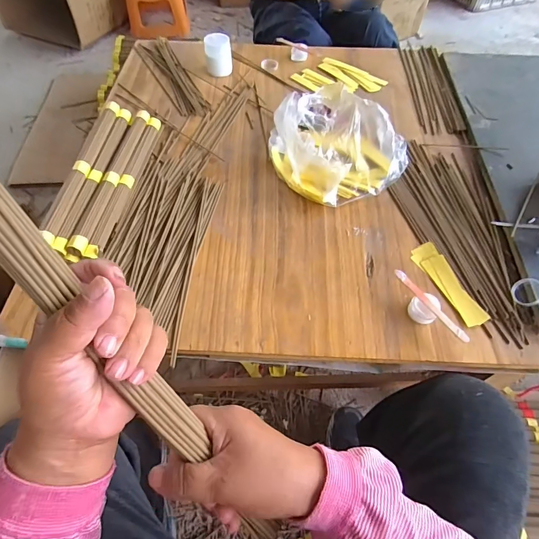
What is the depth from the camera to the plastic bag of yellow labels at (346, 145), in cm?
62.4
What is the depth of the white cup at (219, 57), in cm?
79.8
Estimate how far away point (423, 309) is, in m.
0.48
